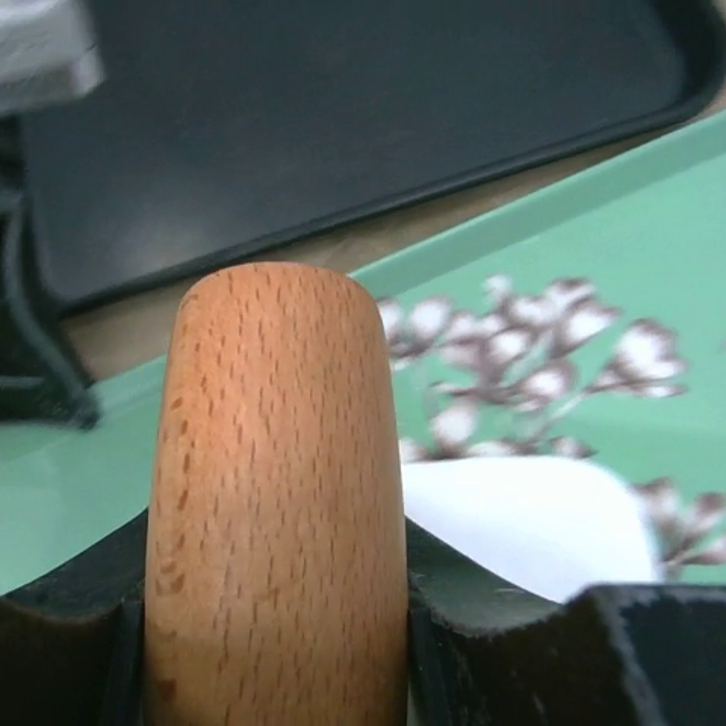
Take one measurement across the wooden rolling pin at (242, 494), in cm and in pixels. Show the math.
Real size ≈ 3.2 cm
Endpoints: (153, 494), (401, 494)
Size in the image = 401 − 153 = 248 px
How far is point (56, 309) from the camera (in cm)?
31.5
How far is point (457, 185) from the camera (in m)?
0.283
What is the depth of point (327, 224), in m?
0.290
